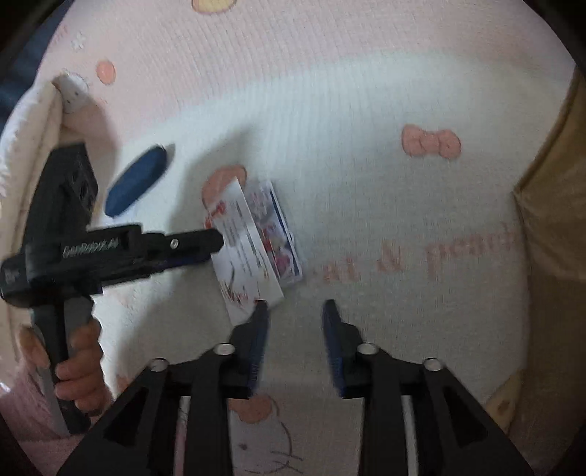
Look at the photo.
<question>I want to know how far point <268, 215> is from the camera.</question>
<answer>Approx. 0.162 m</answer>
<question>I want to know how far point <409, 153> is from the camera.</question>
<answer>Approx. 0.142 m</answer>
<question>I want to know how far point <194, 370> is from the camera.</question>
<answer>Approx. 0.064 m</answer>
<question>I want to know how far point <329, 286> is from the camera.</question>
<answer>Approx. 0.137 m</answer>
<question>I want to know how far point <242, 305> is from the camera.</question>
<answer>Approx. 0.140 m</answer>
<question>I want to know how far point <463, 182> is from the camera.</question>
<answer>Approx. 0.125 m</answer>
